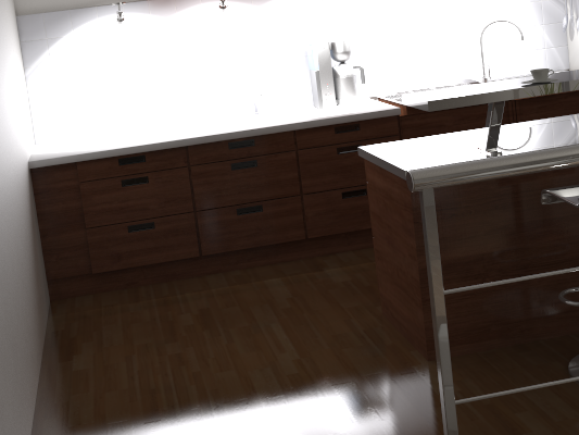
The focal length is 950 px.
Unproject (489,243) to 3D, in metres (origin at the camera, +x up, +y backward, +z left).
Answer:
(-0.10, -3.90, -0.80)

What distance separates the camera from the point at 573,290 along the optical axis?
3.76 metres

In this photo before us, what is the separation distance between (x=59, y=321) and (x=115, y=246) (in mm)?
549

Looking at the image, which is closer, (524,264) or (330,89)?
(524,264)

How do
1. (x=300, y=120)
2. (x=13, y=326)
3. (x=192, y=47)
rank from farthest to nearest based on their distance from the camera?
1. (x=192, y=47)
2. (x=300, y=120)
3. (x=13, y=326)

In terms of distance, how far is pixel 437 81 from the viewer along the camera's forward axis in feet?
20.1

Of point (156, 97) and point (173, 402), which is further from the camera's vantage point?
point (156, 97)

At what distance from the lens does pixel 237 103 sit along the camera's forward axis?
575 centimetres

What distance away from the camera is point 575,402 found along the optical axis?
3.46 metres

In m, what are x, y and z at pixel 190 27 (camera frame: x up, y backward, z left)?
(1.16, -5.75, 0.61)

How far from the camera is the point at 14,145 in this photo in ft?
14.7

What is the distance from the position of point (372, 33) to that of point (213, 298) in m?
2.07

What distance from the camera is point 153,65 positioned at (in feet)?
18.9

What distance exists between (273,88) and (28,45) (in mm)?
1497

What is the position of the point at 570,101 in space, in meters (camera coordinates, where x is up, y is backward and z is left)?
(0.69, -5.69, -1.67)

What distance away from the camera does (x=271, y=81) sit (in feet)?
19.4

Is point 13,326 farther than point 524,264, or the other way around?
point 524,264

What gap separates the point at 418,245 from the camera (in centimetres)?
384

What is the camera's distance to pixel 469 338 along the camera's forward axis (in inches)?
156

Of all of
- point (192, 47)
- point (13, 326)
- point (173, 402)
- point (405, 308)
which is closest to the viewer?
point (13, 326)

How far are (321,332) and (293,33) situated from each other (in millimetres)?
2236

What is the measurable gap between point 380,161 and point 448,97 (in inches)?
22.3

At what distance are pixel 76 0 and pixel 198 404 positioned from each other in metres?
2.86
